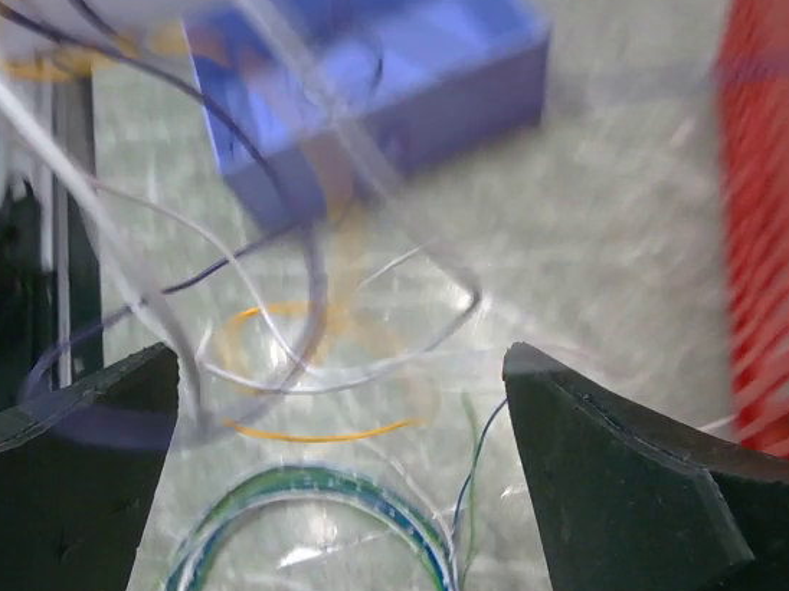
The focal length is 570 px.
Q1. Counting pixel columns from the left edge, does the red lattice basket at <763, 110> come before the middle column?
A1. no

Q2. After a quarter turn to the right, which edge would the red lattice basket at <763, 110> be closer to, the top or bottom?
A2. bottom

